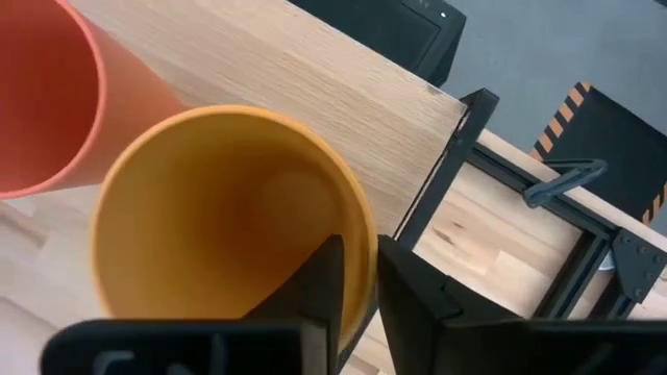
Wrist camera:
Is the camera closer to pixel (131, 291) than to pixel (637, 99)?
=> yes
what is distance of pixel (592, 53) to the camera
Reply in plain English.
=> I'd estimate 1.25 metres.
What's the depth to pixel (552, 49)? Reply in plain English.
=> Looks like 1.25 metres.
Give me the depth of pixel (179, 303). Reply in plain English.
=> I'd estimate 0.12 metres.
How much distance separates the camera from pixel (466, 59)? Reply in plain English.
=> Looks like 1.25 metres.
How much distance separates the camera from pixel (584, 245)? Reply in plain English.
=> Looks like 0.37 metres.
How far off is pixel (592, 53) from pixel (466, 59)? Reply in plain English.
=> I'd say 0.47 metres.
